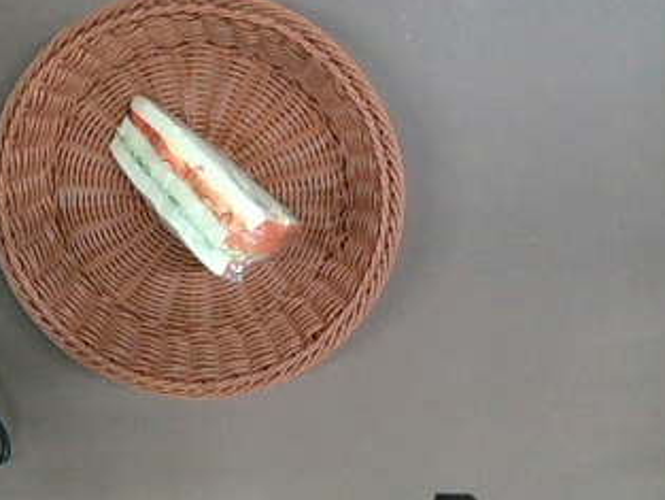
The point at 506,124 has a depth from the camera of 0.637 m.
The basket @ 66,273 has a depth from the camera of 0.608 m.
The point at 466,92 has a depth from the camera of 0.627 m.
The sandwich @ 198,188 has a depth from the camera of 0.525 m.
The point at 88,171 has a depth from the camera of 0.598 m.
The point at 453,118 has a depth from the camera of 0.631 m.
